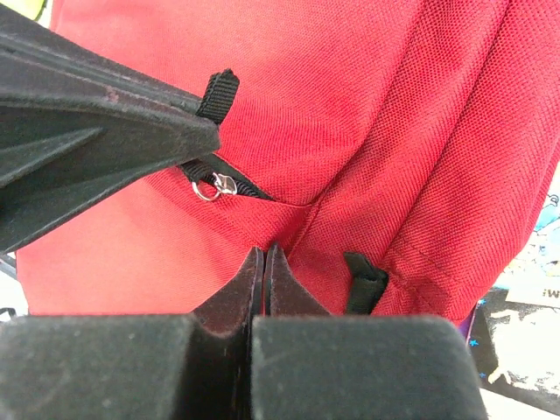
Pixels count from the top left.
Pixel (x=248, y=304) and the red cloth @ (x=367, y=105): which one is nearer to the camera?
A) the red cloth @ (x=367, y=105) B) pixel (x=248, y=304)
B
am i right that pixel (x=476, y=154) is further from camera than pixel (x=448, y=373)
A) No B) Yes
B
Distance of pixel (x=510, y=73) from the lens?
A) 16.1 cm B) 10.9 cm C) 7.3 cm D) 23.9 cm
B
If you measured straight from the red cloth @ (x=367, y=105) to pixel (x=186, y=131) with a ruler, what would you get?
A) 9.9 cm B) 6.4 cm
B
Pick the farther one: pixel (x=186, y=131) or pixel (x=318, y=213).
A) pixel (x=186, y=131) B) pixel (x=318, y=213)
B
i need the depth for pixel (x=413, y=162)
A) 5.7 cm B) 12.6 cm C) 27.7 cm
B
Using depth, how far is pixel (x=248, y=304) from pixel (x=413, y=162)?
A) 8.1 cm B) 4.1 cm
A
